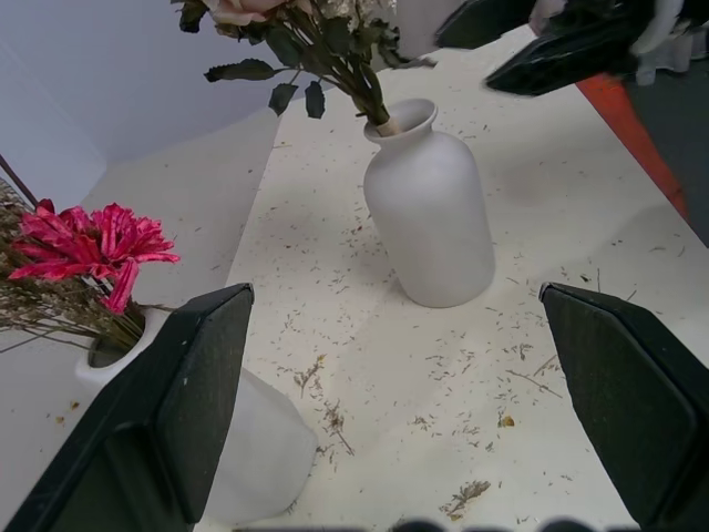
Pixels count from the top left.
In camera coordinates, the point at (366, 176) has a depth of 28.0 centimetres.
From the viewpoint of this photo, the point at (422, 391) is 28.2 centimetres away.
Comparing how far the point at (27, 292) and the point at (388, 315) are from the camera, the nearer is the point at (27, 292).
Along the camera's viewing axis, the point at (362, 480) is 25.5 centimetres out.
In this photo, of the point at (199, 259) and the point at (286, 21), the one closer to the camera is the point at (286, 21).
